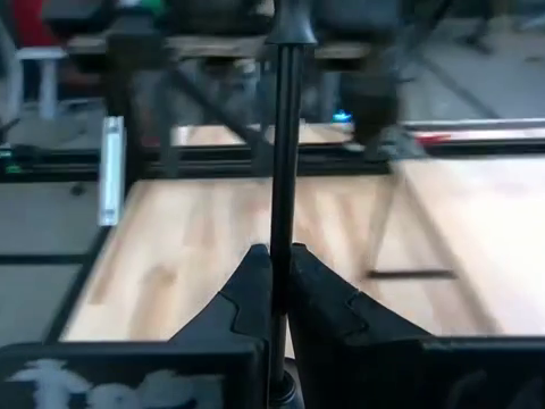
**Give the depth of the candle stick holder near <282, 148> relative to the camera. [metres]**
0.092 metres

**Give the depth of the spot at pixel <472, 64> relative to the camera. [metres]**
3.593 metres

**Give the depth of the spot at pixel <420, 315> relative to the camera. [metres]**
0.377 metres

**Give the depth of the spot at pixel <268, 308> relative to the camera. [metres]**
0.070 metres

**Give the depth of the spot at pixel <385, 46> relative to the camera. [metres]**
0.205 metres

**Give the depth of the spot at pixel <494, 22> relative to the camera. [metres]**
4.202 metres

